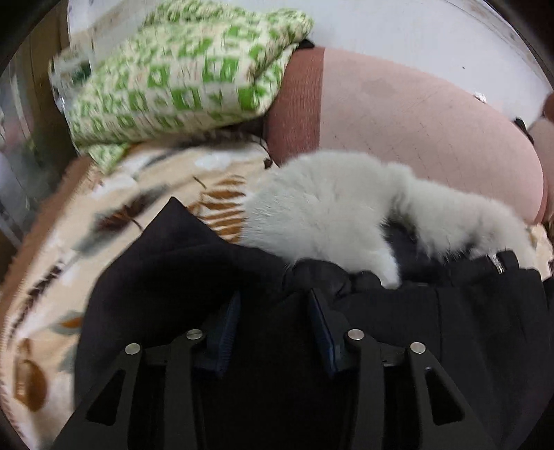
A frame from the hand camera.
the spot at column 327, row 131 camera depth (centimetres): 29.5
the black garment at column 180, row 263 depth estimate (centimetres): 11.3
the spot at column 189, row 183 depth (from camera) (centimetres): 27.9
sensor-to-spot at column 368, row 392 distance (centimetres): 4.7
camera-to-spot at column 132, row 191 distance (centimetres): 27.4
